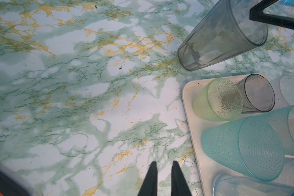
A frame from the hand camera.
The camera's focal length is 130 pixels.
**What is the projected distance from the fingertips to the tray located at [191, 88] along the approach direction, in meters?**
0.220 m

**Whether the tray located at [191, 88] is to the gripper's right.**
yes

